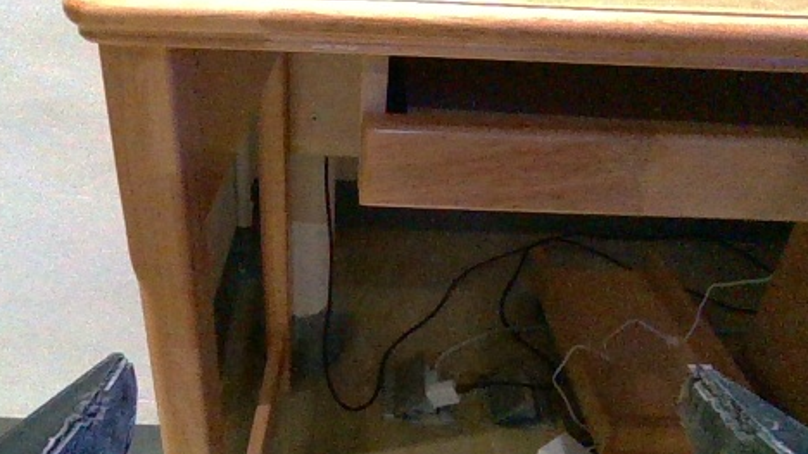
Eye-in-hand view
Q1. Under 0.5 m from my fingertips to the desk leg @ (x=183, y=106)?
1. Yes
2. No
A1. 1

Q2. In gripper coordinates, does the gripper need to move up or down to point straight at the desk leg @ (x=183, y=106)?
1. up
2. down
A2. 2

